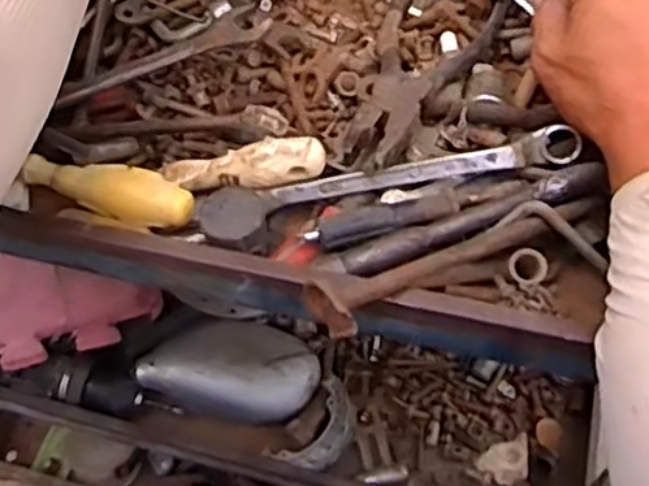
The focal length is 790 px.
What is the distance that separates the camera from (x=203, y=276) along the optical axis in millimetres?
384

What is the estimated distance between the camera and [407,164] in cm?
41.4

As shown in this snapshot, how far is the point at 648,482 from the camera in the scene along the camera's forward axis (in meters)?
0.30

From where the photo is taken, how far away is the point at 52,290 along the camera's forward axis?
2.151ft

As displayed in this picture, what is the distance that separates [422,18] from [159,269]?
239 mm

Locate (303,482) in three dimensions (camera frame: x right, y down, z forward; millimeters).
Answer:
(-17, 190, 624)

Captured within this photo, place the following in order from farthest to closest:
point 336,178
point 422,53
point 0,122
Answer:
point 422,53, point 336,178, point 0,122

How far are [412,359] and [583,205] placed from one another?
0.33m

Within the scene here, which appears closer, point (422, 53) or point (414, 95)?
point (414, 95)

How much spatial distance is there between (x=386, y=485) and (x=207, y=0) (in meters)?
0.39

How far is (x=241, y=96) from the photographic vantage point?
485 millimetres

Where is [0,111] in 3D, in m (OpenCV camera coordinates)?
(-0.125, -0.051, 0.299)

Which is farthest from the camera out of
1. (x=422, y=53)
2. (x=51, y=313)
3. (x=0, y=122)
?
(x=51, y=313)

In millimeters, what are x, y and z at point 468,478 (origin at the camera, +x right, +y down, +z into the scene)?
(117, 193, 653)

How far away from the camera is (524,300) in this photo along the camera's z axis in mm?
370

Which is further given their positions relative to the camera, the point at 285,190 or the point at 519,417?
the point at 519,417

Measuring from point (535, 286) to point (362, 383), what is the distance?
0.34m

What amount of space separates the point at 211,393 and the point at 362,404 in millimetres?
132

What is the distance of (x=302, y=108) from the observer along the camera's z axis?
468 mm

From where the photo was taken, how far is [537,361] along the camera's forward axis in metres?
0.38

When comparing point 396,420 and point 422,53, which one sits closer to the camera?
point 422,53

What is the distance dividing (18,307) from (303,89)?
13.01 inches

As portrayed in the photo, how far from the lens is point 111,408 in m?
0.66
